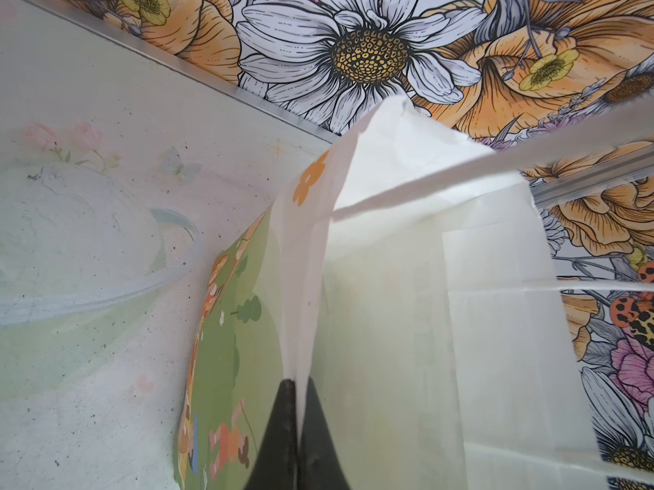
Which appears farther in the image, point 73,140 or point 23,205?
point 73,140

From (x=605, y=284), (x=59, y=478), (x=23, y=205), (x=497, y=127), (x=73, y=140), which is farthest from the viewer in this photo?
(x=605, y=284)

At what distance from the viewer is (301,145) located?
0.45 meters

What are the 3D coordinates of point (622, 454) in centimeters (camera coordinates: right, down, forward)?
(51.7, 34.5, 57.9)

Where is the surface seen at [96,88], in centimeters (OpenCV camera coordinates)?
(-25.7, -16.3, 28.7)

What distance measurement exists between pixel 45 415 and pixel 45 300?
8.6cm

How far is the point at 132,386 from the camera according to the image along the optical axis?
0.811ft

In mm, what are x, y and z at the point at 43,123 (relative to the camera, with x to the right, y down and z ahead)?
(-281, -112, 250)

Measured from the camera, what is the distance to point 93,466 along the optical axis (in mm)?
219

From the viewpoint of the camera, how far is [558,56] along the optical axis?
0.41 metres

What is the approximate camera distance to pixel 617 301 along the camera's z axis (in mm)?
612

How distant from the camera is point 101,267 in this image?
0.829ft

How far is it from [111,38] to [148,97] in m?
0.09

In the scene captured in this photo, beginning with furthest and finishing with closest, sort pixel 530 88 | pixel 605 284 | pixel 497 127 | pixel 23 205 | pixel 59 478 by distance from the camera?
pixel 605 284 → pixel 497 127 → pixel 530 88 → pixel 23 205 → pixel 59 478

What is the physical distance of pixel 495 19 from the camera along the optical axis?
359mm

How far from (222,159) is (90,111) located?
14.5 centimetres

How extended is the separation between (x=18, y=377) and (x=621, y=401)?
87.8 centimetres

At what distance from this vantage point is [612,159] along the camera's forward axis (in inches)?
24.61

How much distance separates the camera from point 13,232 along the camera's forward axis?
0.22m

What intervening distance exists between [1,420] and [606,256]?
92.2 centimetres

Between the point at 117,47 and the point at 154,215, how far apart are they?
0.21 meters

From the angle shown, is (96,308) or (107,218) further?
(107,218)

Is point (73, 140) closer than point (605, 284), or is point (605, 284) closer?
point (73, 140)
